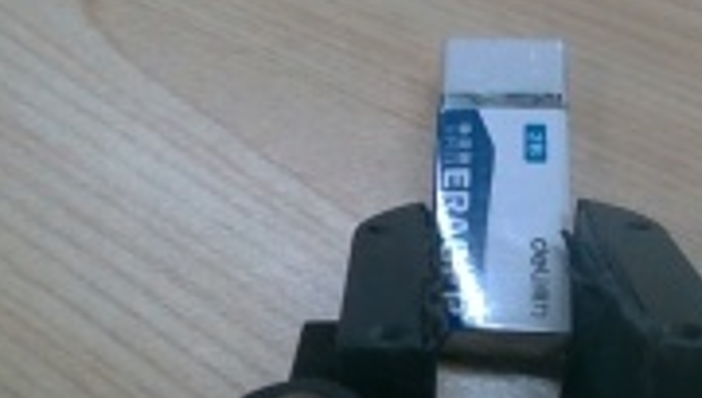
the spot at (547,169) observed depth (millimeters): 96
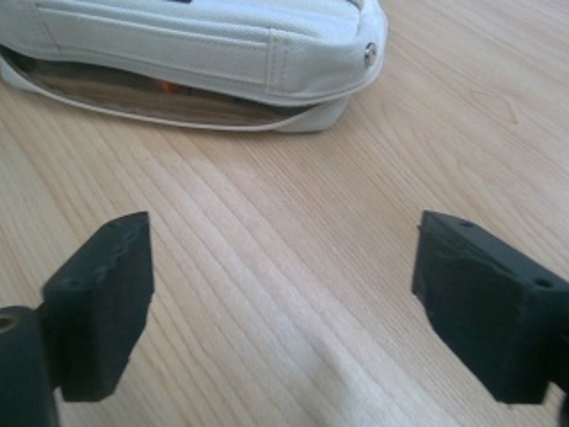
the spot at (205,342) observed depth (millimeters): 153
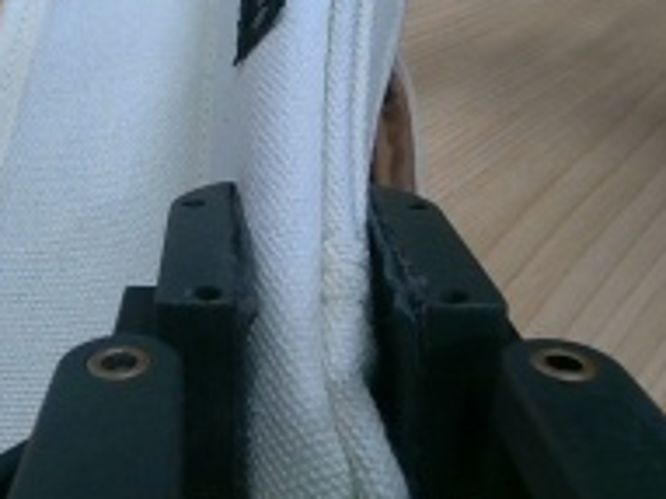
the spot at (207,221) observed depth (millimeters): 99
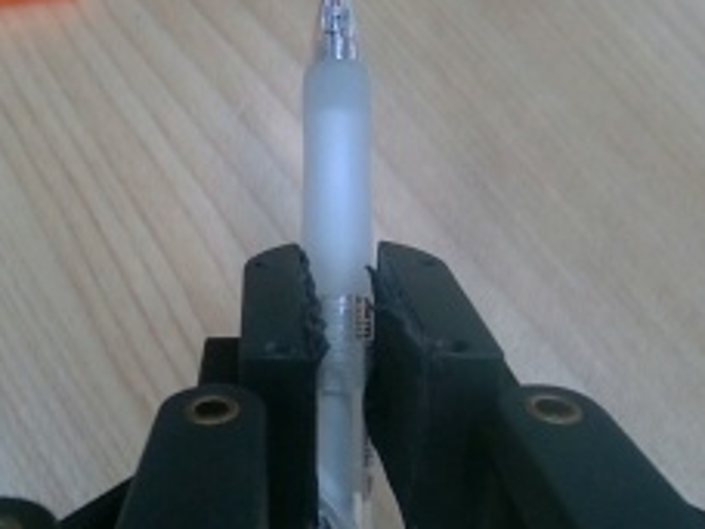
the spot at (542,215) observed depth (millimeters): 153
